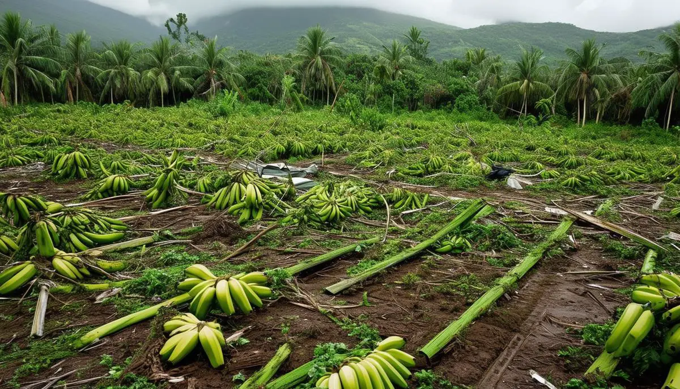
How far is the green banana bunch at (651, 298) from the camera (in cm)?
252.9
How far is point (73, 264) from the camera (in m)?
3.63
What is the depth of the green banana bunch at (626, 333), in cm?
241.0
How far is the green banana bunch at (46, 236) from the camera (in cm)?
351.8
